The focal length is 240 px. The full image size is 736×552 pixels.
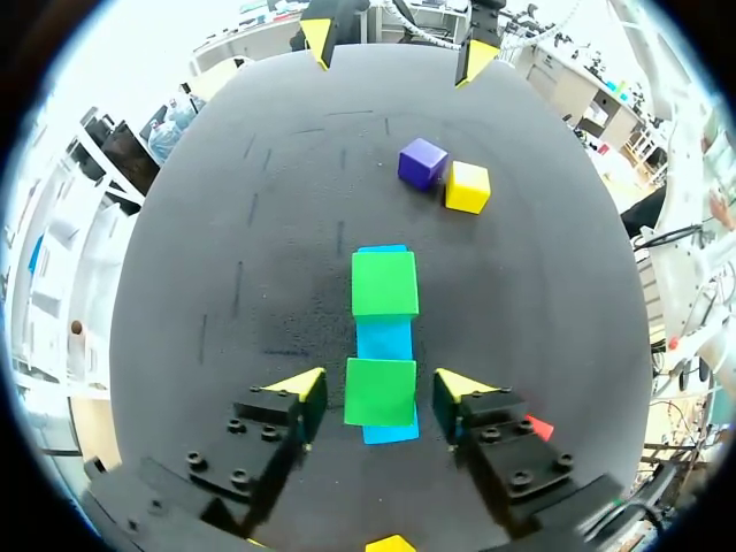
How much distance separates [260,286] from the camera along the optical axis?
0.171 m

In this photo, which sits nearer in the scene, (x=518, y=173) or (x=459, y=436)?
(x=459, y=436)

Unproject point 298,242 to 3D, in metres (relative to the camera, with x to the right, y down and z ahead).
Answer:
(-0.064, -0.031, 0.183)

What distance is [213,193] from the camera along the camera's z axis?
0.665 feet

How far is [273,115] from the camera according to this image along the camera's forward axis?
0.811 feet

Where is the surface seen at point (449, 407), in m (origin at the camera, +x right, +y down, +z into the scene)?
(0.027, 0.049, 0.081)

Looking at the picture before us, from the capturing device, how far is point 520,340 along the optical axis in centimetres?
16.0

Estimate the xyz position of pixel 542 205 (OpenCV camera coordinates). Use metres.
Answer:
(0.171, -0.079, 0.203)

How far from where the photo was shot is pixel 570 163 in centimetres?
23.3

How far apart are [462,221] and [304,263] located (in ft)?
0.438

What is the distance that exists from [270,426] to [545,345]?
0.640 ft

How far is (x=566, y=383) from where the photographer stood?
0.146 meters

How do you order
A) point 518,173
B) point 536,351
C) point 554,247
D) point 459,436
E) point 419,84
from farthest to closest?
point 419,84, point 518,173, point 554,247, point 536,351, point 459,436

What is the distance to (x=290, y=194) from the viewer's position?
0.199 m

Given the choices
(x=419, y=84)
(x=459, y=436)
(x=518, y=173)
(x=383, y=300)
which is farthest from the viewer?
(x=419, y=84)

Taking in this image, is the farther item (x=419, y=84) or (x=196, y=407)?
(x=419, y=84)

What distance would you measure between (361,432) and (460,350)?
0.292 ft

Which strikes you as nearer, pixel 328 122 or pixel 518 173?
pixel 518 173

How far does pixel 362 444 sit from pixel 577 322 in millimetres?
207

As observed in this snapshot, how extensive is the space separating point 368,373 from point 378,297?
3.4cm

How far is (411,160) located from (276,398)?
185 millimetres

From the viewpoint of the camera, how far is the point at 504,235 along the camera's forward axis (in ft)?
0.619

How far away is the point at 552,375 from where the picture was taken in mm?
149
